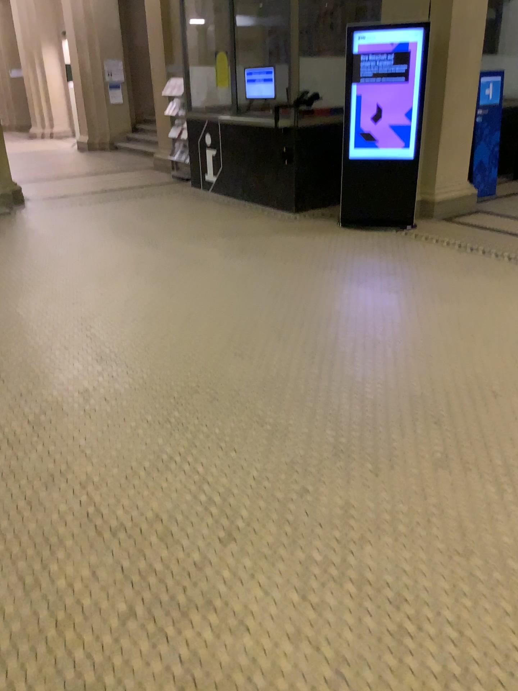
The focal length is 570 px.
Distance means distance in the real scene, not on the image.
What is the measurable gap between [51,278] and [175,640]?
355cm

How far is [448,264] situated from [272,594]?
3539 millimetres

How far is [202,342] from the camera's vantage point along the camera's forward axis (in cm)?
337

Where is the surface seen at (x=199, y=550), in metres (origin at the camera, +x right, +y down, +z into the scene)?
(-0.19, 0.70, 1.89)

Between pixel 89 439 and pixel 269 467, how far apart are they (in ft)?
2.66

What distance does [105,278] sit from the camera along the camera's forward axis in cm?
453

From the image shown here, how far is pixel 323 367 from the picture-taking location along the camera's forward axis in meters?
3.06

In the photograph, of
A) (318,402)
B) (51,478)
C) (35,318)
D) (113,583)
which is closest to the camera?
(113,583)

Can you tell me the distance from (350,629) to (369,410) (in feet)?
3.87

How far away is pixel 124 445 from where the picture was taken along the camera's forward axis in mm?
2449

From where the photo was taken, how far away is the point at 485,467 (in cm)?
226

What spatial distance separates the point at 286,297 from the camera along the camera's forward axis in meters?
4.05

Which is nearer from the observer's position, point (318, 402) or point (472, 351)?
point (318, 402)

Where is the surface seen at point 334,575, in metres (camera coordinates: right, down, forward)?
(0.24, 0.74, 1.78)

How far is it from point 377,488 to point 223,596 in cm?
73

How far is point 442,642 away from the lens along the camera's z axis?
156 centimetres

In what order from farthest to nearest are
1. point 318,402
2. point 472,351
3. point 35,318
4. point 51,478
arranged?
point 35,318, point 472,351, point 318,402, point 51,478

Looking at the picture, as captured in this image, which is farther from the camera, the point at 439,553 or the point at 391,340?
the point at 391,340

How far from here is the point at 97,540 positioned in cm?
195

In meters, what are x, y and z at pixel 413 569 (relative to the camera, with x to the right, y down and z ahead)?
(0.49, 0.73, 1.80)

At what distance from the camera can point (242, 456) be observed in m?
2.36

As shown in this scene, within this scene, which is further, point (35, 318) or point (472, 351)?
point (35, 318)

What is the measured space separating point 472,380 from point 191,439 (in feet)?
4.73
